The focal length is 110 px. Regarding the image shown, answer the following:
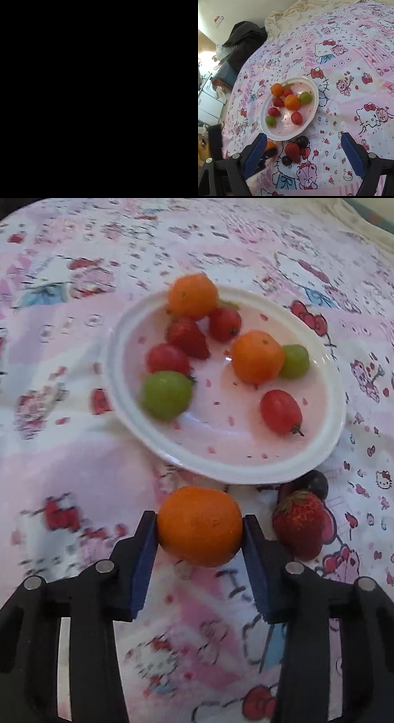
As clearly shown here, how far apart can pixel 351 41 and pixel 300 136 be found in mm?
327

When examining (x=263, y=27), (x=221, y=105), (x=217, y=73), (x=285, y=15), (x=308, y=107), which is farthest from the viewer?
(x=221, y=105)

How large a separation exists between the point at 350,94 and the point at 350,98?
0.010 metres

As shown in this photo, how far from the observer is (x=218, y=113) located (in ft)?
7.160

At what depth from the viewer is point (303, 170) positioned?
0.180 metres

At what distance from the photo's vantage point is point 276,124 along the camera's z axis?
29.8 cm

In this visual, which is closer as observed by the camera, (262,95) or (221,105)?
(262,95)

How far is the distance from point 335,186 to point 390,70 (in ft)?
0.871

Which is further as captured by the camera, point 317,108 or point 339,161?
point 317,108

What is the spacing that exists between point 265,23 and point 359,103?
56.74 inches

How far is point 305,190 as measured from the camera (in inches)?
5.85

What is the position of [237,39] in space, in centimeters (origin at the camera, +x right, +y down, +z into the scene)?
(-69.0, -68.4, 96.9)

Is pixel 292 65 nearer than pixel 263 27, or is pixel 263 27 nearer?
pixel 292 65

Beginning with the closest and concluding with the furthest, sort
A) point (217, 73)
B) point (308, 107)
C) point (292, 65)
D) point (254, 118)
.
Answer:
1. point (308, 107)
2. point (254, 118)
3. point (292, 65)
4. point (217, 73)

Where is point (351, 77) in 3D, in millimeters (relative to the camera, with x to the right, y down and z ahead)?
(132, -51, 230)

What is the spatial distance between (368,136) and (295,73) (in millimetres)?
293

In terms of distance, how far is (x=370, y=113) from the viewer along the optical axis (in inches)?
6.33

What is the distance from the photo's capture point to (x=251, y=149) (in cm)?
7.9

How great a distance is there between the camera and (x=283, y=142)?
25.9 cm

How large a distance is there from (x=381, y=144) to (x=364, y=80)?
14.6cm

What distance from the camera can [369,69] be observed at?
8.11 inches

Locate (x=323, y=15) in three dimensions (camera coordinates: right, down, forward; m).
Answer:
(0.185, -0.611, 0.594)

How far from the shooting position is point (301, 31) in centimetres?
55.9
